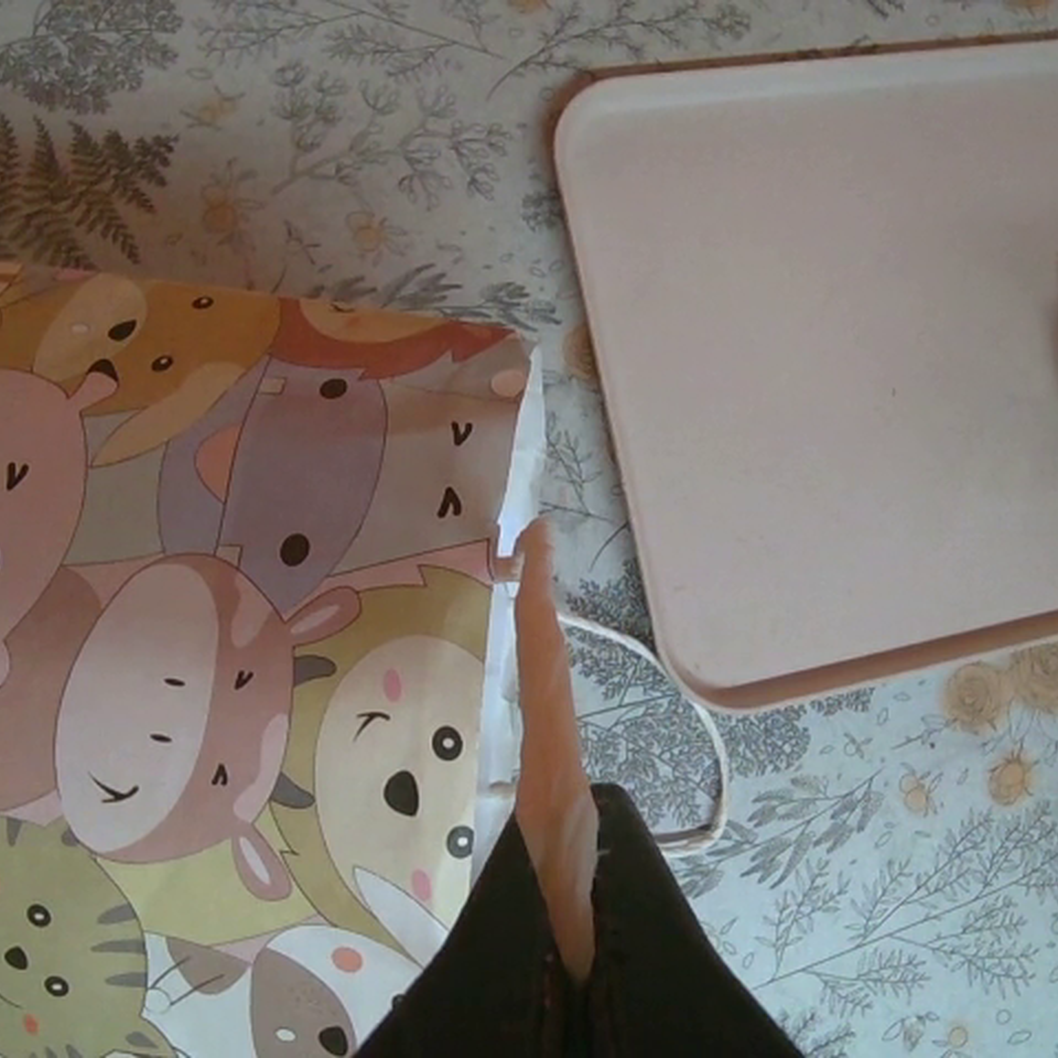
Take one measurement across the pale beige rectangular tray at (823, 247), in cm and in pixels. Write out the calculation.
Actual span ≈ 27.6 cm
Edge pixels: (904, 54), (956, 656)
Apparent span = √((956 - 904)² + (656 - 54)²) = 604 px
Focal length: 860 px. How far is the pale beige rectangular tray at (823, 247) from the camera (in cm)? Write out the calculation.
Depth = focal length · actual span / apparent span = 860 · 27.6 / 604 = 39.3 cm
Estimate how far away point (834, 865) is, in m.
0.351
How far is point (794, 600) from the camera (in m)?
0.358
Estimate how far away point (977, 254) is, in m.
0.393
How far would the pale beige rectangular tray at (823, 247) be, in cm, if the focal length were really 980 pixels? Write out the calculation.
Depth = focal length · actual span / apparent span = 980 · 27.6 / 604 = 44.8 cm
